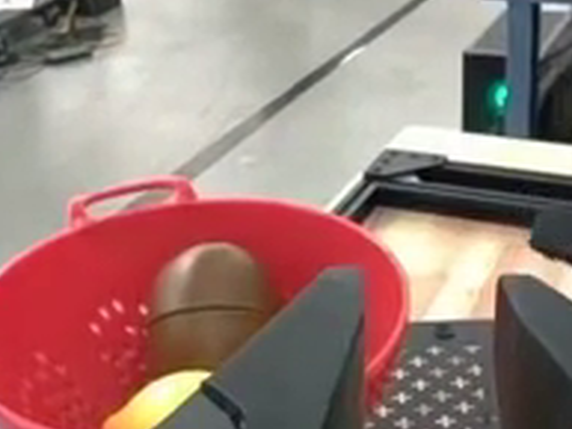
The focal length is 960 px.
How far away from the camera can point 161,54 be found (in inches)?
171.22

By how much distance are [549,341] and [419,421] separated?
0.305 meters

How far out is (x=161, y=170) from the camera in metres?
3.200

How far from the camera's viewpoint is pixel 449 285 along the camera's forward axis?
0.737 meters

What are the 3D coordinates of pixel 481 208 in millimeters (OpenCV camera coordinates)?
(170, -6, 825)

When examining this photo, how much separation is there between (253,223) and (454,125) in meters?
3.051

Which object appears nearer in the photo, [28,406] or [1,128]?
[28,406]

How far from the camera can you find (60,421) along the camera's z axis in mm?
353

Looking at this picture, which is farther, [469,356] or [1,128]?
[1,128]

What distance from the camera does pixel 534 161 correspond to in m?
0.912

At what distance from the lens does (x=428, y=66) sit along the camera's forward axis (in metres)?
3.942

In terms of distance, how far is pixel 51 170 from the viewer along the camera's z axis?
327.3 centimetres

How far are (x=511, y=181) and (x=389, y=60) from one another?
326.6cm

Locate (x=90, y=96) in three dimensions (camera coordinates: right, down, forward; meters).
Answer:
(-0.788, -0.484, 3.933)

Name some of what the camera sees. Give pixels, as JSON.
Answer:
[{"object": "red mesh bowl", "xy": [60, 321]}]

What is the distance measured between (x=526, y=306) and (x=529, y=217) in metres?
0.741

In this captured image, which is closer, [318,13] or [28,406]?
[28,406]

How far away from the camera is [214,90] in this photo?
152.04 inches
